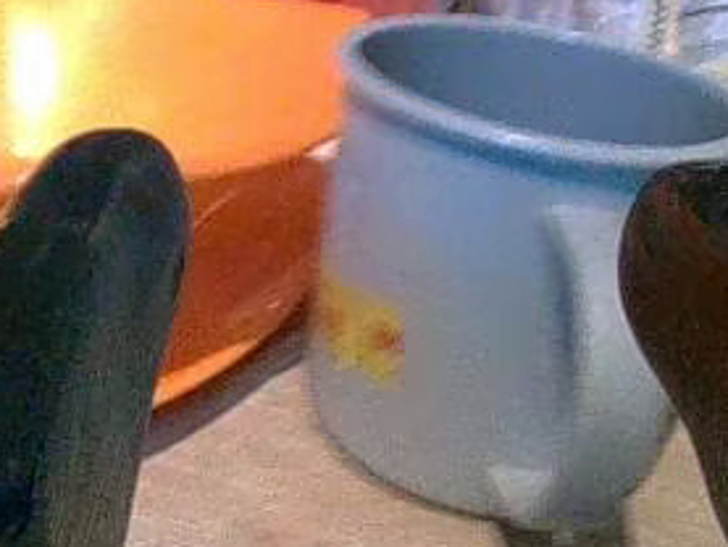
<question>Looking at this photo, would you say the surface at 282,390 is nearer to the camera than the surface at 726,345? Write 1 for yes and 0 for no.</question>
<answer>0</answer>
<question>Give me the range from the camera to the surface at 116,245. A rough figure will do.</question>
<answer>approximately 8 cm</answer>
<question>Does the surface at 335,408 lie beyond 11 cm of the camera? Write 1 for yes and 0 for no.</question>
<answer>1</answer>
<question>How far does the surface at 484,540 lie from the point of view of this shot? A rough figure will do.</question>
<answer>approximately 21 cm</answer>
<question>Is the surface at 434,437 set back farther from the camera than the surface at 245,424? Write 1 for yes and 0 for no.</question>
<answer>0</answer>
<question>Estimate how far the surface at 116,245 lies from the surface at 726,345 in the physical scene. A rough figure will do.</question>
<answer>approximately 5 cm</answer>
